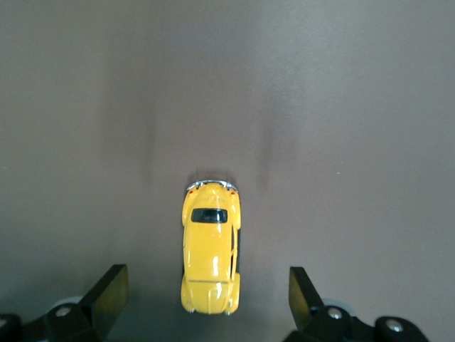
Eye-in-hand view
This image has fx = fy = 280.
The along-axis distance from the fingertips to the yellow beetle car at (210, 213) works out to 4 centimeters.
